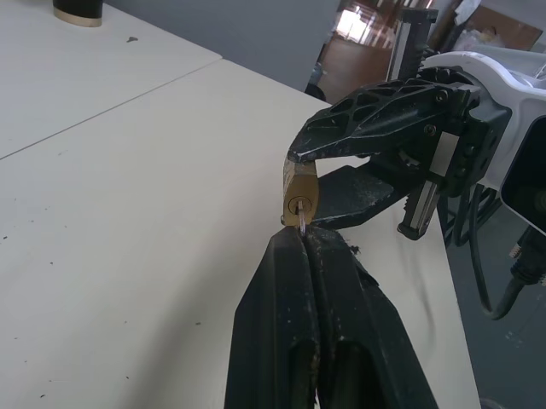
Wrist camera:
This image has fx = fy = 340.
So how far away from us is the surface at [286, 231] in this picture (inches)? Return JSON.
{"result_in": 3.6}
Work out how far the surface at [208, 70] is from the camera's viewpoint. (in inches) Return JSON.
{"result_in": 22.0}
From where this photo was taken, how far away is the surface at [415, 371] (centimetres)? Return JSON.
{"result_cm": 5.8}
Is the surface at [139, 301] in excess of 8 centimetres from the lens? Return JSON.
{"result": true}
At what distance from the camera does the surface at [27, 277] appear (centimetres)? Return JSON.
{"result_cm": 19.3}
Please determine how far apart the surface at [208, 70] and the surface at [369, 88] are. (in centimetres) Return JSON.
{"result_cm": 47.9}
